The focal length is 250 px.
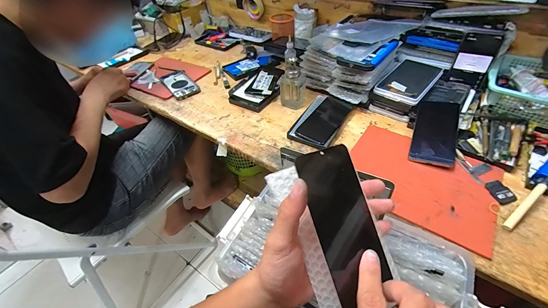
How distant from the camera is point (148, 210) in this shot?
795 mm

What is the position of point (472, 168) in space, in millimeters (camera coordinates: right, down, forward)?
(366, 27, 453)

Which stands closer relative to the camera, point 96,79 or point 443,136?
point 443,136

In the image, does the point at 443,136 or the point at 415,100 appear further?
the point at 415,100

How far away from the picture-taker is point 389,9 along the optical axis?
2.224 ft

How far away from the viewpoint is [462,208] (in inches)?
15.77

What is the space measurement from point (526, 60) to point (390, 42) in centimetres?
31.8

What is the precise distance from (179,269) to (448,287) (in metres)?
1.036

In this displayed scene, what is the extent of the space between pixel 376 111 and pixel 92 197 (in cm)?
74.1

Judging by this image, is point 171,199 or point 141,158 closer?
point 141,158

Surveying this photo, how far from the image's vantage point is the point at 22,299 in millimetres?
943

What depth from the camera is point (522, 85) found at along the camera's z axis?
0.551m

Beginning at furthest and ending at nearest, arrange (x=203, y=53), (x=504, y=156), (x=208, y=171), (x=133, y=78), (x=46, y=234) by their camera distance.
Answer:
(x=46, y=234), (x=208, y=171), (x=203, y=53), (x=133, y=78), (x=504, y=156)

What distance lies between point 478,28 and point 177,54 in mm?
879

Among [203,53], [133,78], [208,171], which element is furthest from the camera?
[208,171]

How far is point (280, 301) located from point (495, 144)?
53.4cm

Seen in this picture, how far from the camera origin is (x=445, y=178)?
1.456ft

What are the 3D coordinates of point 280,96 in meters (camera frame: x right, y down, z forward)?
(0.016, -0.151, 0.647)

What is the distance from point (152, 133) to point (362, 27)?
639 mm

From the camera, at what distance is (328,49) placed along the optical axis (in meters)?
0.575

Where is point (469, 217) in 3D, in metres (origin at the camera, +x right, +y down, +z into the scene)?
(0.308, 0.100, 0.387)

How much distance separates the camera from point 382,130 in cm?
55.4

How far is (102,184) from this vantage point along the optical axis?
2.100ft
